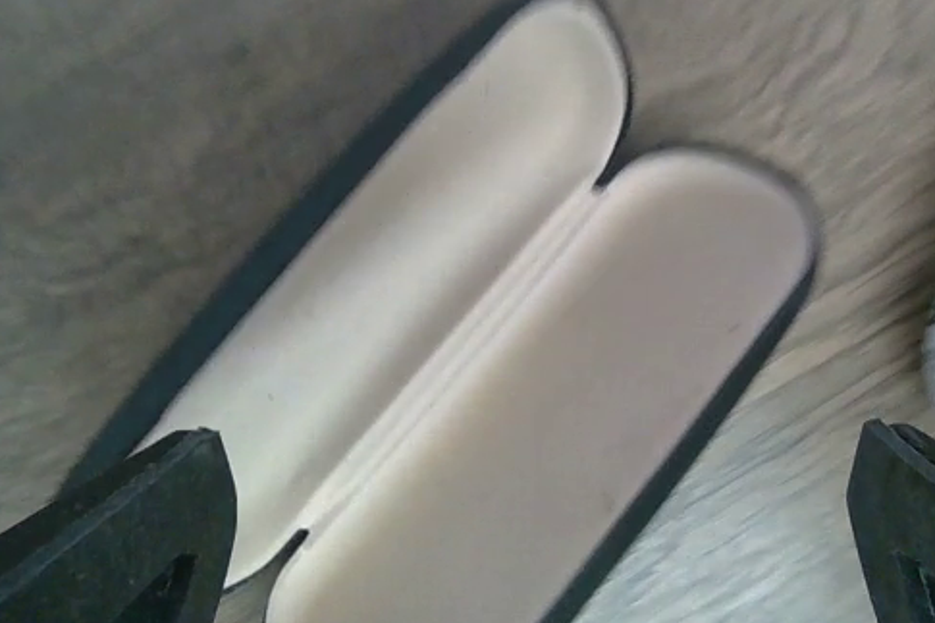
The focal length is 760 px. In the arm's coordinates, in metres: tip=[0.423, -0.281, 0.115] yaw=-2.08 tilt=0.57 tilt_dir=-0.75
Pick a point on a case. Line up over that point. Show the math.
Case: pixel (473, 361)
Spot straight below the gripper: (486, 380)
Error right in the picture ≈ -0.003 m
Error up in the picture ≈ 0.004 m
Picture right, in the arm's axes = (cos(yaw), sin(yaw)) = (cos(-2.08), sin(-2.08)) = (-0.487, -0.873)
Picture up, in the arm's axes = (-sin(yaw), cos(yaw)) = (0.873, -0.487)
Move = error right × picture right + error up × picture up = -0.003 × (-0.487, -0.873) + 0.004 × (0.873, -0.487) = (0.005, 0.001) m
Target = tip + move = (0.423, -0.281) + (0.005, 0.001) = (0.428, -0.280) m
Length of the move = √(0.005² + 0.001²) = 0.005 m
Lined up to begin with (within 0.02 m)? 0.005 < 0.02, so yes
